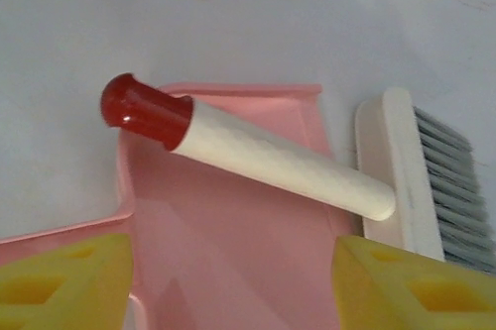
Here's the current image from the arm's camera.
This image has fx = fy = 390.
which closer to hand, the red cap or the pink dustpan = The red cap
